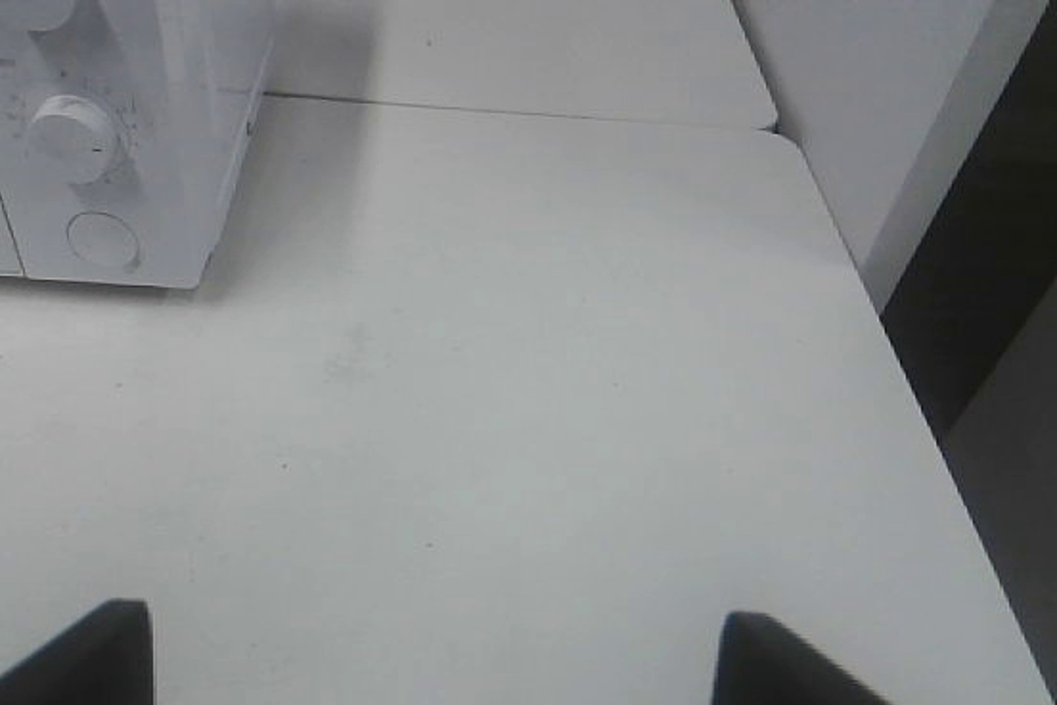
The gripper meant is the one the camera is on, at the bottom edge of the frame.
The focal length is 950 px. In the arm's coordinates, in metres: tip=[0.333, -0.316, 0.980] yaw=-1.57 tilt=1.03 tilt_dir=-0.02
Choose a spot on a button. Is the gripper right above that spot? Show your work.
Button: at (102, 238)
Where the gripper would land: below the picture
Error right in the picture: about -0.161 m
Error up in the picture: about 0.334 m
Picture right, in the arm's axes = (cos(yaw), sin(yaw)) = (cos(-1.57), sin(-1.57)) = (0.001, -1.000)
Picture up, in the arm's axes = (-sin(yaw), cos(yaw)) = (1.000, 0.001)
Move = error right * picture right + error up * picture up = -0.161 * (0.001, -1.000) + 0.334 * (1.000, 0.001) = (0.334, 0.161) m
Target = tip + move = (0.333, -0.316) + (0.334, 0.161) = (0.667, -0.155) m
Distance to move = sqrt(0.334^2 + 0.161^2) = 0.371 m
Lined up (within 0.02 m)? 0.371 >= 0.02, so no
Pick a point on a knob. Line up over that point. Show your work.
Knob: at (71, 133)
Where the gripper would land: below the picture
Error right in the picture: about -0.157 m
Error up in the picture: about 0.325 m
Picture right, in the arm's axes = (cos(yaw), sin(yaw)) = (cos(-1.57), sin(-1.57)) = (0.001, -1.000)
Picture up, in the arm's axes = (-sin(yaw), cos(yaw)) = (1.000, 0.001)
Move = error right * picture right + error up * picture up = -0.157 * (0.001, -1.000) + 0.325 * (1.000, 0.001) = (0.325, 0.157) m
Target = tip + move = (0.333, -0.316) + (0.325, 0.157) = (0.658, -0.159) m
Distance to move = sqrt(0.325^2 + 0.157^2) = 0.361 m
Lined up to begin with (within 0.02 m)? 0.361 >= 0.02, so no
